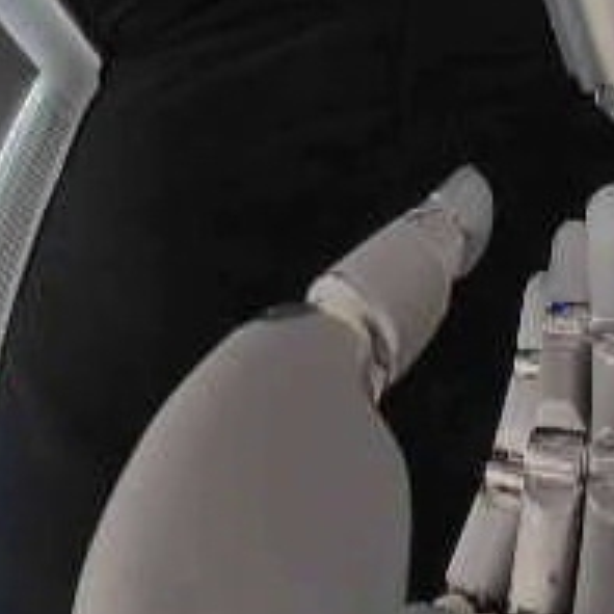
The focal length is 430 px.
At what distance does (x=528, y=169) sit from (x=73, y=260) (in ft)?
4.670

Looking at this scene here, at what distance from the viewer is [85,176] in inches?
64.73

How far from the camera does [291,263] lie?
0.875 meters

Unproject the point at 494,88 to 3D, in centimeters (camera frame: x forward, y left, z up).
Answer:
(78.4, -36.3, 37.2)

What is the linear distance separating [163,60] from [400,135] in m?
1.259

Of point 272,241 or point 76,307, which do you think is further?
point 76,307

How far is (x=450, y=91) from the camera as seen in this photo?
837 millimetres

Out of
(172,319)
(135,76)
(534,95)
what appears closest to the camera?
(534,95)

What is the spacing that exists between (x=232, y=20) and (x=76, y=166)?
0.832m

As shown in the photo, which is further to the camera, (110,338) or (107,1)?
(107,1)

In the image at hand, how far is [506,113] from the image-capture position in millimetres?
742

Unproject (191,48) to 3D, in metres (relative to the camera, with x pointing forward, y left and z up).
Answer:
(1.564, 0.476, 0.793)

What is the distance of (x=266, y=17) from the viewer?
135.9 cm

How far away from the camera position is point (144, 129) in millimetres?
1493

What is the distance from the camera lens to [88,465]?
3.297ft

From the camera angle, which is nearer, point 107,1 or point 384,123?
point 384,123

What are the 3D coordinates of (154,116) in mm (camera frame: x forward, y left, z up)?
(1493, 570, 548)

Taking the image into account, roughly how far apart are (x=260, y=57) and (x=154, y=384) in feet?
2.705

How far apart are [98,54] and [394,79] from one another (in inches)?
78.06

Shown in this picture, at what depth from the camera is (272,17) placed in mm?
1338

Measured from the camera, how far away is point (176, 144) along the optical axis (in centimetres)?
132.3

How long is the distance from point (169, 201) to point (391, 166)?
2.215 ft

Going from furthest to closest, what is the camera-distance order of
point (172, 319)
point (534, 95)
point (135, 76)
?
point (135, 76)
point (172, 319)
point (534, 95)
